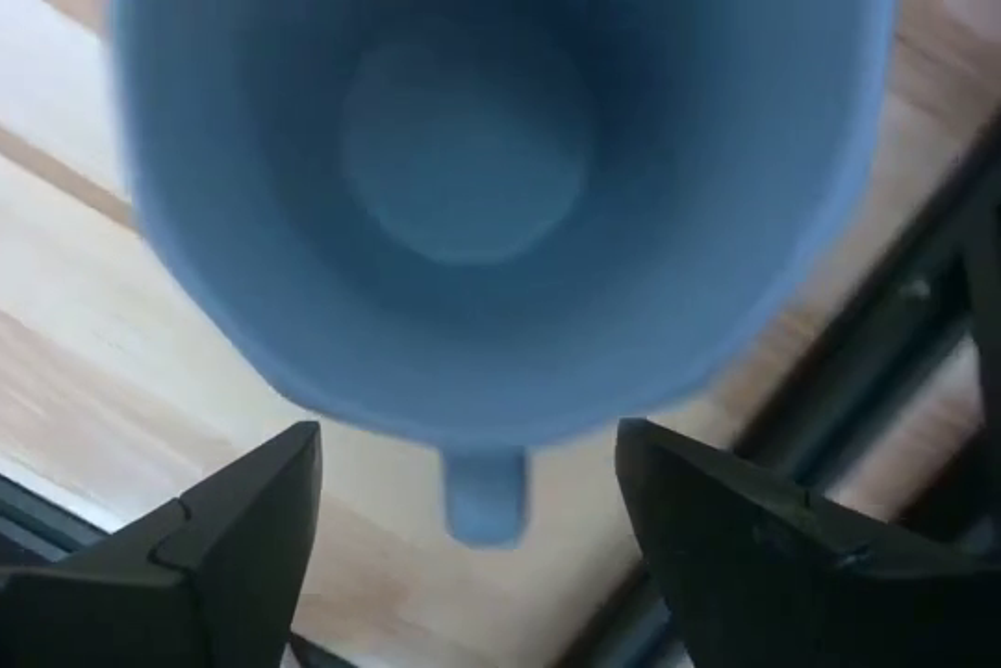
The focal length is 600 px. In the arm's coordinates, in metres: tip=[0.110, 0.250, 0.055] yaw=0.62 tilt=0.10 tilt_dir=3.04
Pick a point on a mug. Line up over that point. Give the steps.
Mug: at (486, 186)
Spot straight below the gripper: (470, 438)
Offset right in the picture ~ 0.005 m
Offset up in the picture ~ 0.041 m
Picture right, in the arm's axes = (cos(yaw), sin(yaw)) = (cos(0.62), sin(0.62)) = (0.814, 0.581)
Picture up, in the arm's axes = (-sin(yaw), cos(yaw)) = (-0.581, 0.814)
Move = offset right * picture right + offset up * picture up = 0.005 * (0.814, 0.581) + 0.041 * (-0.581, 0.814) = (-0.020, 0.036) m
New position = tip + move = (0.110, 0.250) + (-0.020, 0.036) = (0.090, 0.286) m
Distance to move = sqrt((-0.020)**2 + 0.036**2) = 0.041 m
Lined up before the move (within 0.02 m)? 0.041 >= 0.02, so no
